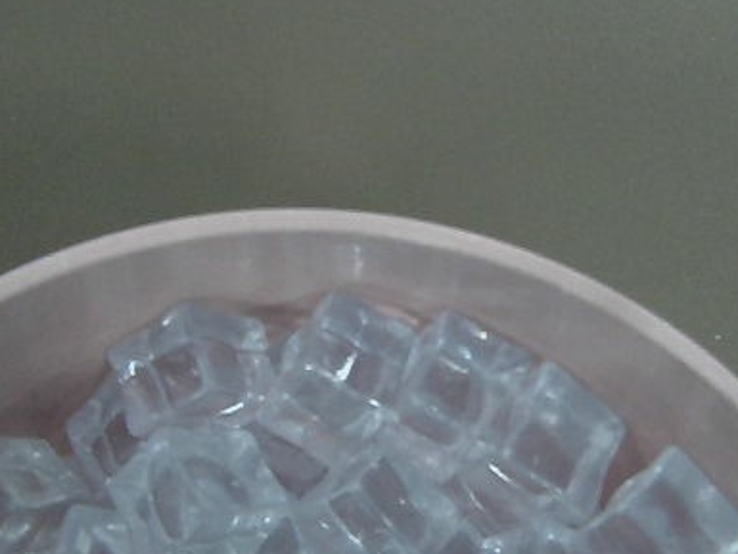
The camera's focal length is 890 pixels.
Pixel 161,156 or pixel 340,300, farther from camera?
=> pixel 161,156
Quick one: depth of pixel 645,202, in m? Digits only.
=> 0.237
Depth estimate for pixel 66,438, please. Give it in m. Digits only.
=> 0.181
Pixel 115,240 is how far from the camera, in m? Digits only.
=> 0.134
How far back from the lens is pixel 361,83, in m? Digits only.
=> 0.238
